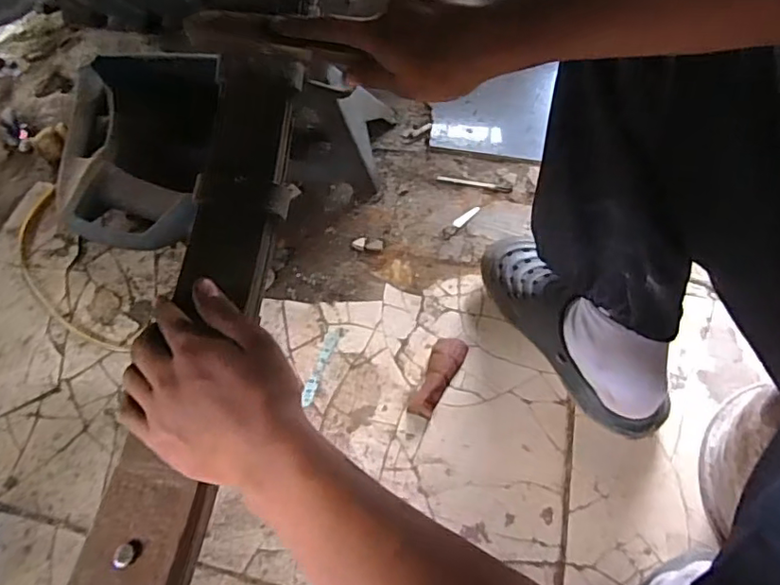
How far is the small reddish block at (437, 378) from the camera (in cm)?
67.9
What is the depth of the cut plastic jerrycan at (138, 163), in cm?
82.4
